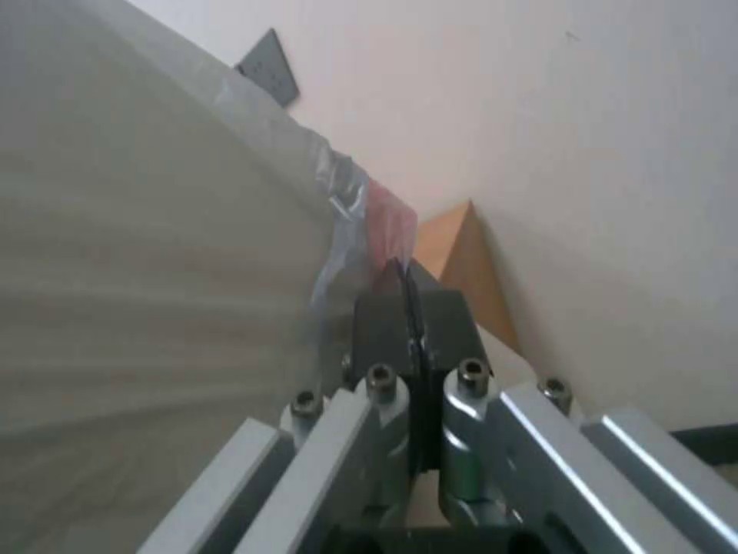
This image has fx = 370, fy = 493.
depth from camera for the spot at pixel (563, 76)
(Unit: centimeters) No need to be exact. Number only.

49

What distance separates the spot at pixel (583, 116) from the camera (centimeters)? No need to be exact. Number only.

50

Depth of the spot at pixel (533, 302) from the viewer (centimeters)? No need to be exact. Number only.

60

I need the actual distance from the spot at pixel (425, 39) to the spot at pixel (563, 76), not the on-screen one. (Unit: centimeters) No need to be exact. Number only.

19

